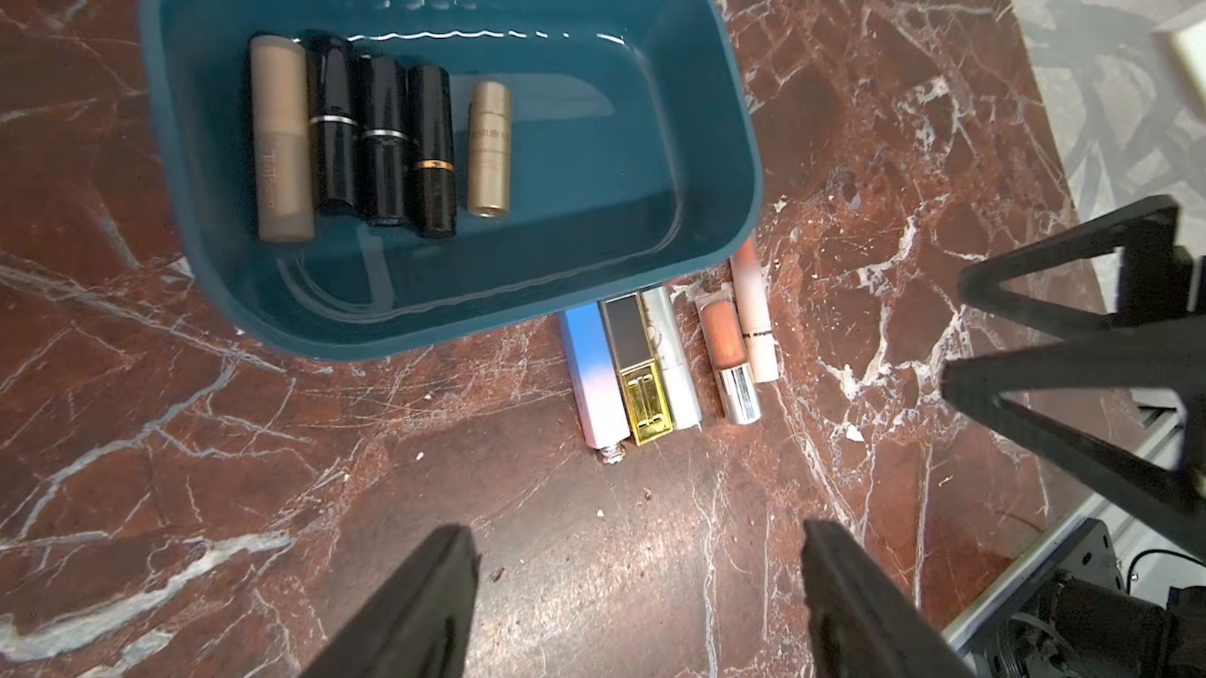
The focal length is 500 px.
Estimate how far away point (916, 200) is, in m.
0.43
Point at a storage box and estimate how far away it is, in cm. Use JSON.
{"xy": [583, 184], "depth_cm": 29.6}
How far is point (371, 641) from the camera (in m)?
0.07
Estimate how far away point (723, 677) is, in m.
0.29
